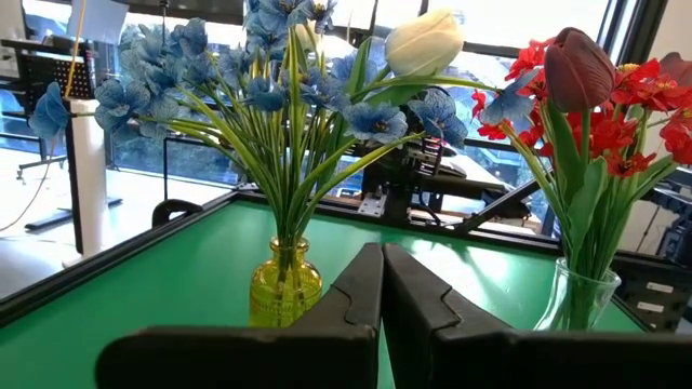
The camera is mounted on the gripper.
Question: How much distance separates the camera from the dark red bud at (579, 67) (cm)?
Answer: Approx. 18.7 centimeters

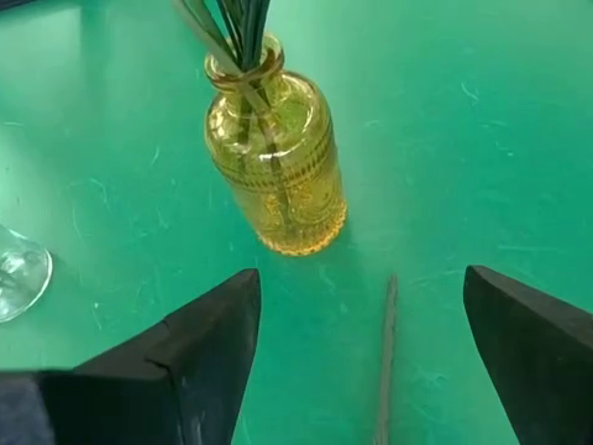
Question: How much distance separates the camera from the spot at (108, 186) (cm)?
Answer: Approx. 32.0 centimeters

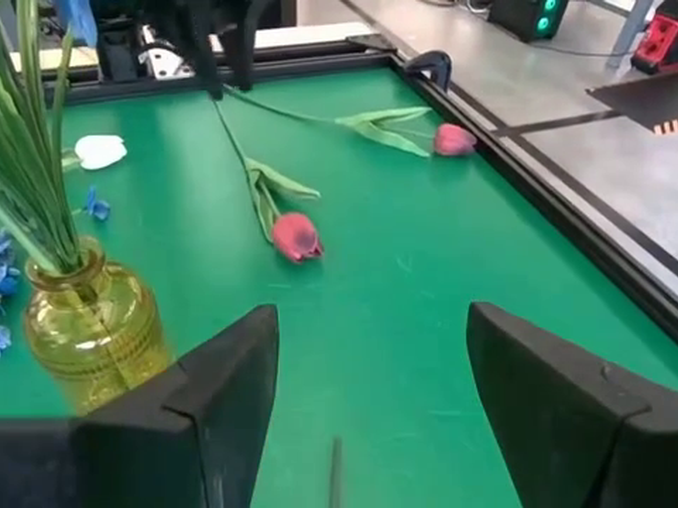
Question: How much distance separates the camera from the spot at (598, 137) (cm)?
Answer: Approx. 229.3 centimeters

